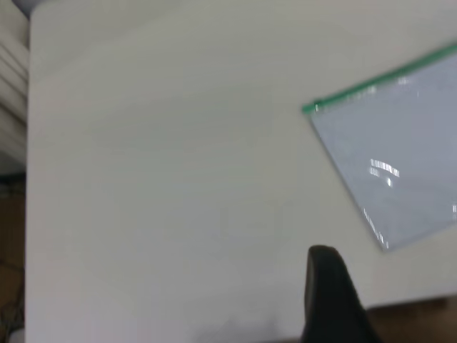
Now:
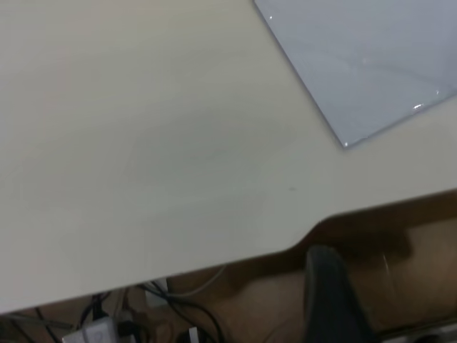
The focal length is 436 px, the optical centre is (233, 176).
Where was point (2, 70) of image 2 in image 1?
[109, 170]
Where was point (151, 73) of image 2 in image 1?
[225, 177]
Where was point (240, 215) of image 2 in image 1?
[295, 303]
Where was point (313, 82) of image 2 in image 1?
[359, 192]
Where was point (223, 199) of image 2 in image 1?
[281, 288]
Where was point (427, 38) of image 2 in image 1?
out of view
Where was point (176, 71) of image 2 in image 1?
[246, 177]
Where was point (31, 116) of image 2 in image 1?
[131, 210]
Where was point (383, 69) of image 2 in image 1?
[419, 184]
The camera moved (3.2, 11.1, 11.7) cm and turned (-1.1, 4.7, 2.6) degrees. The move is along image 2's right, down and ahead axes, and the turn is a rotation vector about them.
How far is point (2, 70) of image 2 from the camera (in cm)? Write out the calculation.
In image 1: (109, 170)
Lens distortion: small
Without the rotation = (109, 170) rotated by (1.1, -4.7, -2.6) degrees = (69, 168)
Disparity in y = 168 - 70 = 98 px
Pixels from centre = 168 - 176 = -8 px
Depth = (focal length * move down - pixels from centre * move ahead) / disparity = (436 * 11.1 - (-8) * 11.7) / 98 = (4839.6 - (-93.6)) / 98 = 4933.2 / 98 = 50.3 cm
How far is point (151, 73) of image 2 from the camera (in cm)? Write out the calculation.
In image 1: (225, 177)
Lens distortion: small
Without the rotation = (225, 177) rotated by (1.1, -4.7, -2.6) degrees = (189, 170)
Disparity in y = 170 - 73 = 97 px
Pixels from centre = 170 - 176 = -6 px
Depth = (focal length * move down - pixels from centre * move ahead) / disparity = (436 * 11.1 - (-6) * 11.7) / 97 = (4839.6 - (-70.2)) / 97 = 4909.8 / 97 = 50.6 cm
